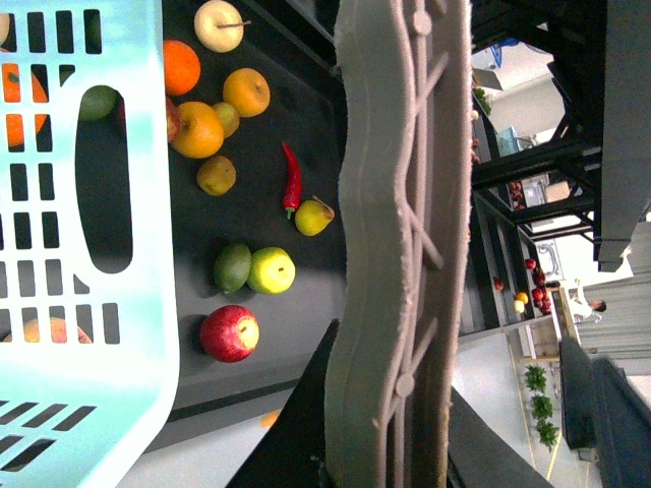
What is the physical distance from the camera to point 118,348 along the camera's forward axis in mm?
225

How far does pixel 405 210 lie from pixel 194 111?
57.5 cm

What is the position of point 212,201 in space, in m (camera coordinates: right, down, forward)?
(-0.177, -0.074, 0.637)

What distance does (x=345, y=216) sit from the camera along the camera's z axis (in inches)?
2.87

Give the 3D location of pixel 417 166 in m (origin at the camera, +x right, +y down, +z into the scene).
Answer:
(0.016, -0.014, 0.068)

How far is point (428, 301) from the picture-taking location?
0.071 m

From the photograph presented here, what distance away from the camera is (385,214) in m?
0.066

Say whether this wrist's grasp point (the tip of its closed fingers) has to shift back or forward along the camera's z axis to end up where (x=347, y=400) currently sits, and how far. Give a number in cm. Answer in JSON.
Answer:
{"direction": "back", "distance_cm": 3.7}

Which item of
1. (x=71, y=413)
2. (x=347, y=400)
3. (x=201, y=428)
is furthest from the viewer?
(x=201, y=428)

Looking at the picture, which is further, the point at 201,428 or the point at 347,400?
the point at 201,428

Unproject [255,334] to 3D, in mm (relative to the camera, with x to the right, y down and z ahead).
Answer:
(-97, 121, 570)

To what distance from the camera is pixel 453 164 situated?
7.0 centimetres

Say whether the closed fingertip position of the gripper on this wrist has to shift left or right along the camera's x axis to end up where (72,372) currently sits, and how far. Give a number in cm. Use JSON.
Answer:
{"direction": "left", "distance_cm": 15.5}

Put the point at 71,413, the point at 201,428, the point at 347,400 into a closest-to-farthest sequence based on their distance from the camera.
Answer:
the point at 347,400 → the point at 71,413 → the point at 201,428

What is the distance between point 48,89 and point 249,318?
15.45 inches

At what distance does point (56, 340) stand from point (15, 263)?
50 millimetres

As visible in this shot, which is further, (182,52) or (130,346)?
(182,52)

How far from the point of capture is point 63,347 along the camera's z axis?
9.50 inches

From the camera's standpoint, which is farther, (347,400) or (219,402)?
(219,402)

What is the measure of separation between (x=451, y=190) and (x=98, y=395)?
0.230 meters

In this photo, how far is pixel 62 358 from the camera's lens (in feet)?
0.783

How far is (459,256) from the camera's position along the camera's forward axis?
2.75 inches

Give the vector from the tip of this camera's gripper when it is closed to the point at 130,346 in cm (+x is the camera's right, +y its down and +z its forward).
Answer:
(-11.5, 3.2, 12.0)

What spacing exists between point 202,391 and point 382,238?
0.546 meters

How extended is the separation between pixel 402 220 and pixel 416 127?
16 millimetres

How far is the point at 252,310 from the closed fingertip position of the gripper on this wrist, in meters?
0.574

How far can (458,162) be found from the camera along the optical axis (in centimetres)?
7.0
